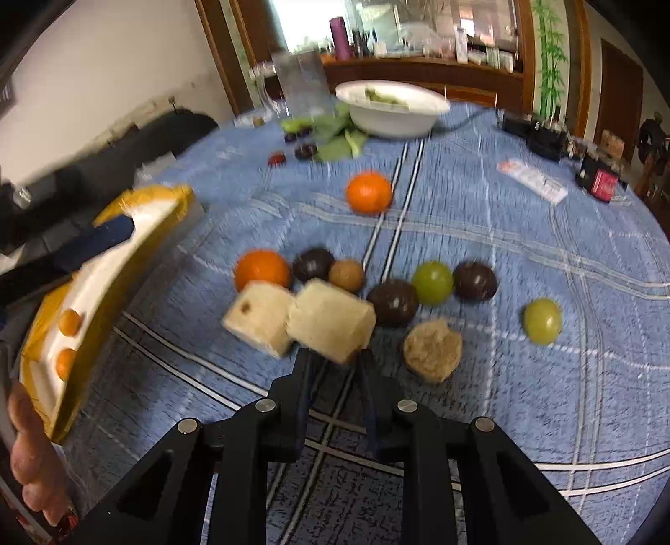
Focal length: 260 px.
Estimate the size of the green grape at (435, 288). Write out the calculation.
Real span ~ 2.5 cm
Edge pixels: (424, 261), (442, 303)
Span in the image = sqrt((442 - 424)**2 + (303 - 261)**2) = 46 px
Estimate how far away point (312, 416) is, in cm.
11.5
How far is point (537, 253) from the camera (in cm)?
14.5
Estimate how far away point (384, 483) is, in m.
0.088
